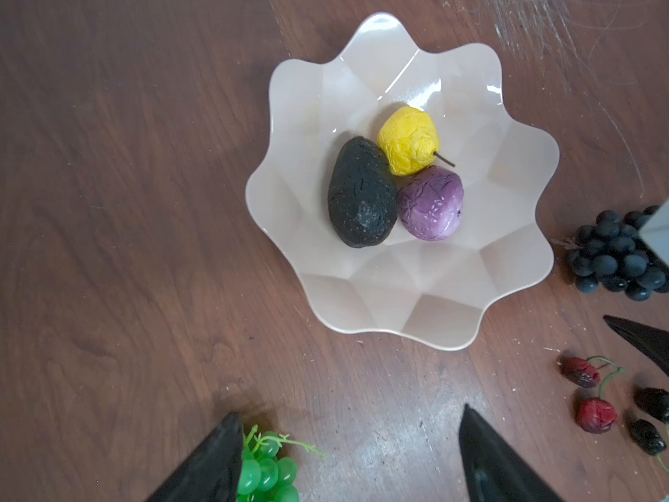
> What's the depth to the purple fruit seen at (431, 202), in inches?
8.9
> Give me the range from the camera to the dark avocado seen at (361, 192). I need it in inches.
8.7
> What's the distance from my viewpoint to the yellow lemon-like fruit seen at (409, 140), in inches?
9.4
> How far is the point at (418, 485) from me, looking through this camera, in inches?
9.7
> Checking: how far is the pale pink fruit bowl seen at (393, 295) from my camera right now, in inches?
9.4
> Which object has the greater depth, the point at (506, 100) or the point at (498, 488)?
point at (506, 100)
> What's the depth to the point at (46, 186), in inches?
10.3
